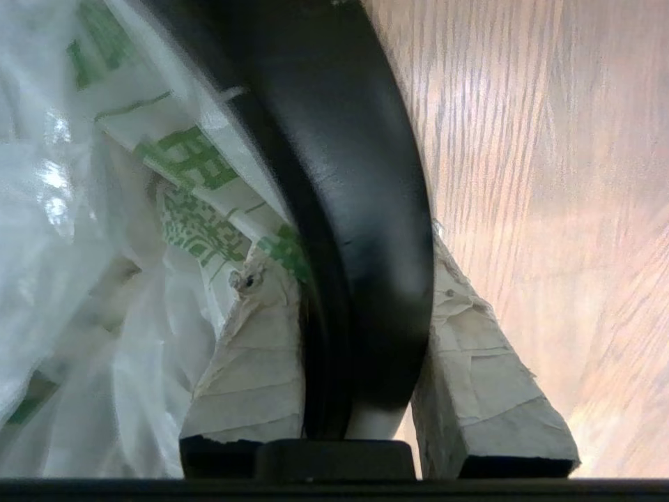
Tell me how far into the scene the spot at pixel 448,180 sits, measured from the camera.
46.5 cm.
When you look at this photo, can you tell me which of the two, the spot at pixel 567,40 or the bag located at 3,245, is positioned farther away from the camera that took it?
The spot at pixel 567,40.
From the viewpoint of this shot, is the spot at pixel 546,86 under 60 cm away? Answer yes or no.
Yes.
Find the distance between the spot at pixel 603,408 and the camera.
70.3 cm.
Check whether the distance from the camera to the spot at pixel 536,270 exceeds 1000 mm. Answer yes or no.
No.
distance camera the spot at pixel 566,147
48.0 cm.
